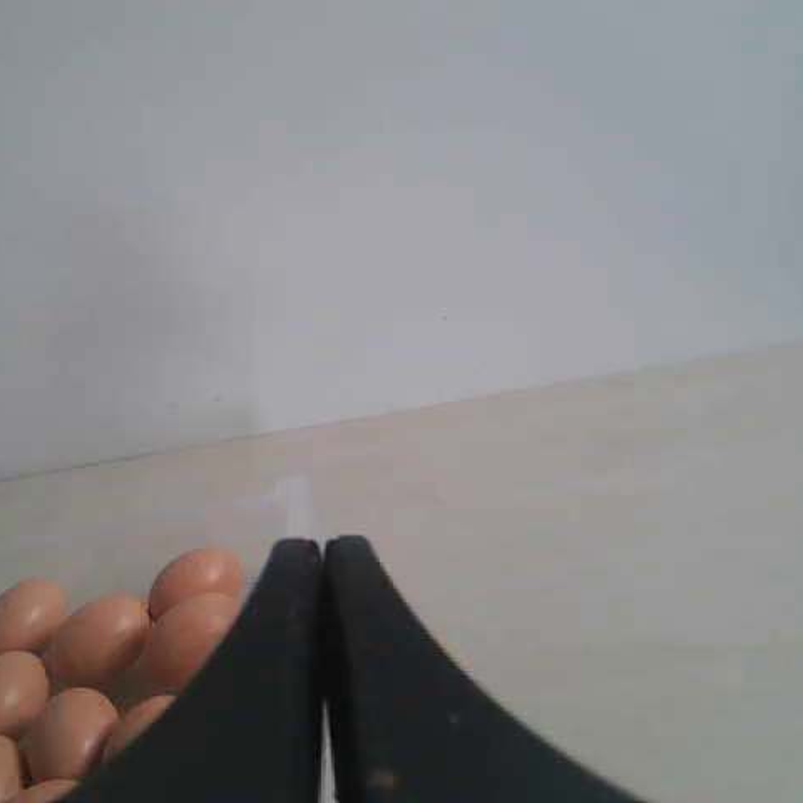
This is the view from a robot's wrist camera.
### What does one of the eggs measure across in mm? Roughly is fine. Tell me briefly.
Around 40 millimeters across.

